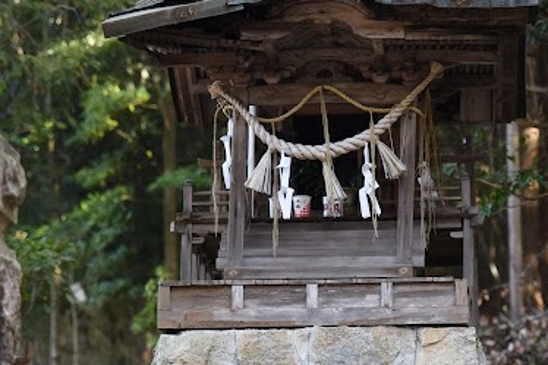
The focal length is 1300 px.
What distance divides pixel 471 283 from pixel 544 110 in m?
7.40

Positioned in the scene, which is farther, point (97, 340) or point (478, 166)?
point (97, 340)

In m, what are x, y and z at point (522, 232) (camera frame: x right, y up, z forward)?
(3.53, -0.71, 18.36)

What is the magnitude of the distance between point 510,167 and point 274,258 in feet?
24.2

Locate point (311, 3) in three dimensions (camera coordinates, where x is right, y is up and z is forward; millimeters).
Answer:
(264, 1269, 9213)

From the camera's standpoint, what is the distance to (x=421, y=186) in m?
10.0

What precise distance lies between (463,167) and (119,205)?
843cm

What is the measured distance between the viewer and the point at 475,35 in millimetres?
9627

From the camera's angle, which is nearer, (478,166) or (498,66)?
(498,66)

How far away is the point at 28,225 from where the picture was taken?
1907 cm

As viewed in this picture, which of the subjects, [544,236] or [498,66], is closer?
[498,66]

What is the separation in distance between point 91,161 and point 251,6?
1103 centimetres

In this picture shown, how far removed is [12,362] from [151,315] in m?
10.6

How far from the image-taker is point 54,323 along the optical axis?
1813 centimetres

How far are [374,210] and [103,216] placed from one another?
9.01 m

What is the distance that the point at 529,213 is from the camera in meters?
18.6

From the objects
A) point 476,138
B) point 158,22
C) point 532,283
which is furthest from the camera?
point 532,283

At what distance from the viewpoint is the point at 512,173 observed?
13684mm

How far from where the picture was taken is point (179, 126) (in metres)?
19.4

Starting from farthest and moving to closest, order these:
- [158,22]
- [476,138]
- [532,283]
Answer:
[532,283] > [476,138] > [158,22]

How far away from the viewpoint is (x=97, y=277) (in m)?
19.0

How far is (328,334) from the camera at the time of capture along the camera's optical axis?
9037 mm

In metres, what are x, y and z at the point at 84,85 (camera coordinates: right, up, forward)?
(-2.66, 1.36, 18.46)
